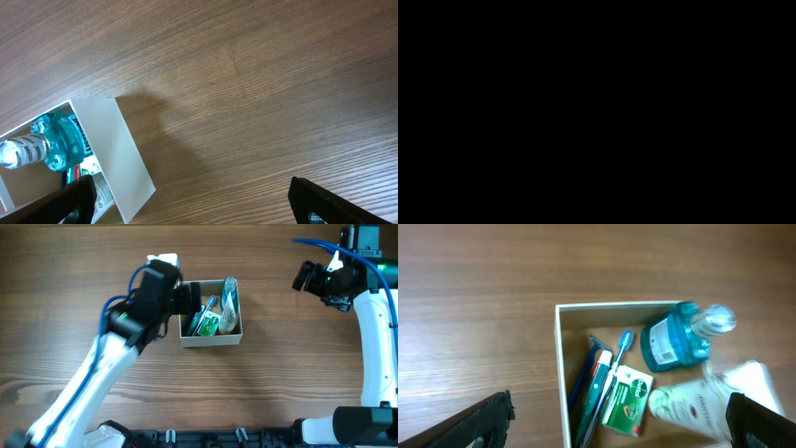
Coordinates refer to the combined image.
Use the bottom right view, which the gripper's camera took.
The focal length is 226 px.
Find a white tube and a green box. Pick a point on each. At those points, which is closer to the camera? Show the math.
White tube: at (707, 405), depth ≈ 21.3 cm
Green box: at (627, 402), depth ≈ 31.9 cm
Comparison: 21.3 < 31.9
Answer: white tube
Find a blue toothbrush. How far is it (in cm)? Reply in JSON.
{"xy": [621, 348], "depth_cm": 36.2}
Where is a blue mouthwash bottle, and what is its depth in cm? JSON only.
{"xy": [676, 340], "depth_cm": 28.1}
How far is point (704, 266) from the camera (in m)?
0.493
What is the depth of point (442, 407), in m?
0.281
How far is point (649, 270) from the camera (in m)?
0.445
